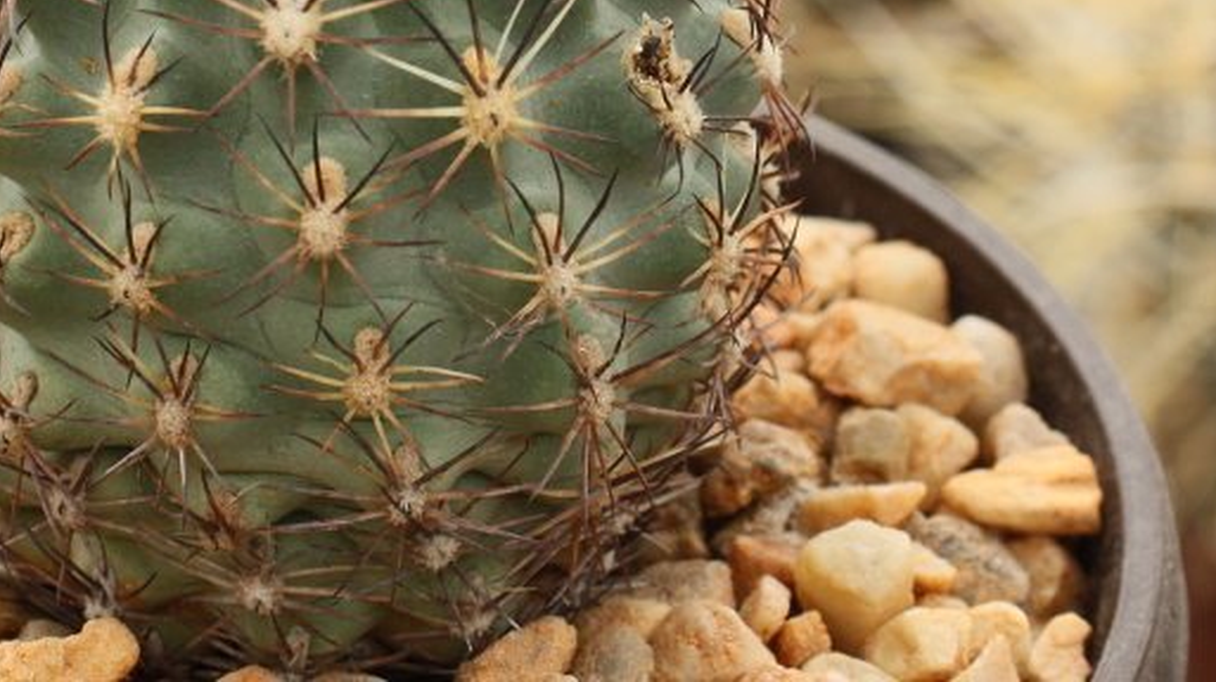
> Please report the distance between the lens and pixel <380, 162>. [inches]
7.4 in.
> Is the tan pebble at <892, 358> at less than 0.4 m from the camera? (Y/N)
Y.
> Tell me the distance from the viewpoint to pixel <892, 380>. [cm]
23.1 cm.
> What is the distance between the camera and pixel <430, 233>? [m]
0.189 m.
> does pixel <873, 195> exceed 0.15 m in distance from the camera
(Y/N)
Y.
